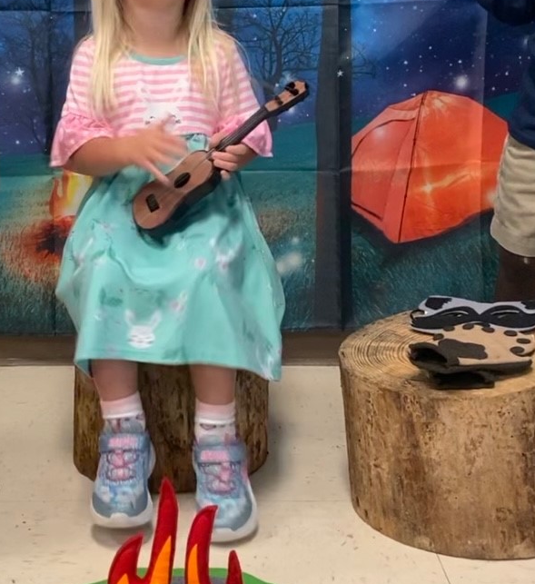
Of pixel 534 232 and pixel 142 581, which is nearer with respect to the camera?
pixel 142 581

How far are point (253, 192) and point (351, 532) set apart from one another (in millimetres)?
899

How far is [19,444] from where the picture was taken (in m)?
2.21

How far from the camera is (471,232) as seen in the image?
2.54 m

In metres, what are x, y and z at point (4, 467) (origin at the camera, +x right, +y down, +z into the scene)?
(-0.51, 0.34, 2.10)

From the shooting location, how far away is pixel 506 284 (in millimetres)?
2374

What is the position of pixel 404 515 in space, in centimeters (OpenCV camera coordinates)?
(22, 37, 183)

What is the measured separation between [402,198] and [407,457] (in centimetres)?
86

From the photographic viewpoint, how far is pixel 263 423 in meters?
2.10

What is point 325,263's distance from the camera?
2540 millimetres

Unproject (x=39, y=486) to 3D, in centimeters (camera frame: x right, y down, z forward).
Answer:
(-43, 36, 202)

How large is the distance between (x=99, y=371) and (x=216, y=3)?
94 centimetres

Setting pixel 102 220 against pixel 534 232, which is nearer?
pixel 102 220

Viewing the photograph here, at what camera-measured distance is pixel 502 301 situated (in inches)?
90.0

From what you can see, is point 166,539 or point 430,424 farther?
point 430,424

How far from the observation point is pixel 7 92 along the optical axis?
2.40 m

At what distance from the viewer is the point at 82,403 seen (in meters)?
2.05

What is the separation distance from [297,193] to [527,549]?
3.29 ft

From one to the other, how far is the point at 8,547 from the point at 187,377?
1.41 ft

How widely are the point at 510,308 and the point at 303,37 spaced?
79cm

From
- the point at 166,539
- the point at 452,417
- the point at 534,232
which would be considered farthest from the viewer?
the point at 534,232

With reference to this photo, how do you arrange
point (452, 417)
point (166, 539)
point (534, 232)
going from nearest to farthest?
point (166, 539) < point (452, 417) < point (534, 232)

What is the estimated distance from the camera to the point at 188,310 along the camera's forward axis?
1822 mm
